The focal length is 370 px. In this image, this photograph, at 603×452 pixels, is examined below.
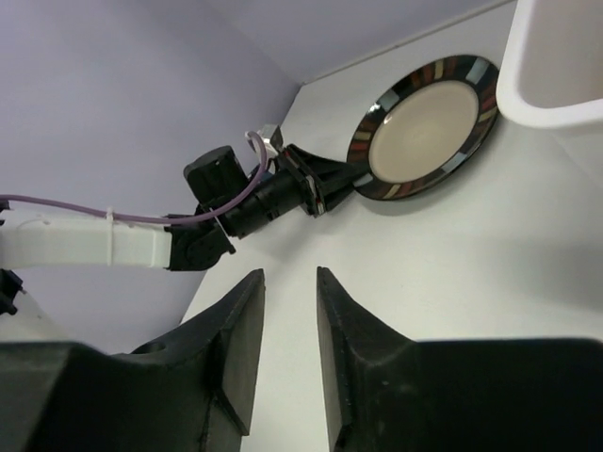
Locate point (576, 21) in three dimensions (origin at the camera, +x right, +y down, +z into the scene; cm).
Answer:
(17.7, -13.5, 24.0)

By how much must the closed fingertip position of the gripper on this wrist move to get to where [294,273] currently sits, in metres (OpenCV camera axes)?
(-0.008, 0.048, 0.416)

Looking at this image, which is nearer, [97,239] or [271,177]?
[97,239]

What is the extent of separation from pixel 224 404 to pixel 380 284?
1.212 feet

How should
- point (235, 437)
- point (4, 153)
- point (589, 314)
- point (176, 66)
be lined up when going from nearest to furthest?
point (235, 437) → point (589, 314) → point (4, 153) → point (176, 66)

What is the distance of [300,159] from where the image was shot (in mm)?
510

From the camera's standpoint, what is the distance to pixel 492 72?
1.389 ft

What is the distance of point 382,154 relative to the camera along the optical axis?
52.4 centimetres

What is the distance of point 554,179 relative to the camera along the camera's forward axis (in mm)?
335

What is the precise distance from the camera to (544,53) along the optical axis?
0.217m

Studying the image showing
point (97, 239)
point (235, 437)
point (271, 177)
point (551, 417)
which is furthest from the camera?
point (271, 177)

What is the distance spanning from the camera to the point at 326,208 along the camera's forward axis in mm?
523

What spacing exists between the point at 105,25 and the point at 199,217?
52.7 centimetres

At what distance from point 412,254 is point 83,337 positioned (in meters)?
0.696

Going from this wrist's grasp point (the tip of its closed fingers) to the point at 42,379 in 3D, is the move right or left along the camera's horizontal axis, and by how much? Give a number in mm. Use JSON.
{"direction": "left", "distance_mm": 17}

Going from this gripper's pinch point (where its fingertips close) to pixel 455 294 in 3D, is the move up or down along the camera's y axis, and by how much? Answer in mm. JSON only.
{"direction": "down", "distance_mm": 43}

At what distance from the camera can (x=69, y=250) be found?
41.3 centimetres

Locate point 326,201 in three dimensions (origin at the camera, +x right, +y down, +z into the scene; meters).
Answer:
(0.032, -0.038, 0.515)

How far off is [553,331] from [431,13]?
1.775 feet

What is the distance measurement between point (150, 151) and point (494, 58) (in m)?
0.653

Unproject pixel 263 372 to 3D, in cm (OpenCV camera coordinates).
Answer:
(-5.5, 19.7, 51.0)

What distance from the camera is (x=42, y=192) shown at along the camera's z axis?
0.693 meters

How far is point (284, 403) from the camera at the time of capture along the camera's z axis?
45.3 centimetres

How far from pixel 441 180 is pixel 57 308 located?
2.435ft

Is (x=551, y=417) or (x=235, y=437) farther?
(x=235, y=437)

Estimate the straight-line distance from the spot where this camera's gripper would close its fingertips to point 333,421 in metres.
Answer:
0.076

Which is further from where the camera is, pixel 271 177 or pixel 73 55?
pixel 73 55
